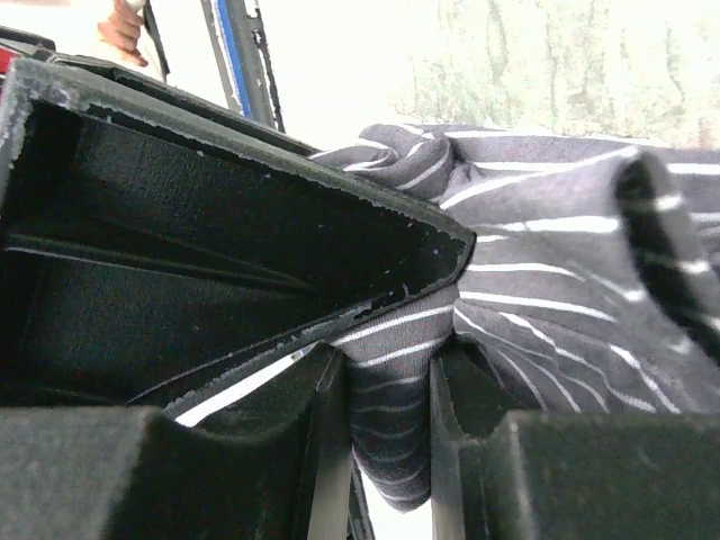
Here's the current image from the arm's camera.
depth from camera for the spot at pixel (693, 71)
2.3 inches
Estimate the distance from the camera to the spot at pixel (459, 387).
3.3 inches
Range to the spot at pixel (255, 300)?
3.9 inches
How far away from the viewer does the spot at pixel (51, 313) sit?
3.6 inches
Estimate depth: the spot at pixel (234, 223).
3.6 inches
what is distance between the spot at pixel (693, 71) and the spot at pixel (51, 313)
4.3 inches
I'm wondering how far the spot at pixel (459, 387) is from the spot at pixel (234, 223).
2.0 inches
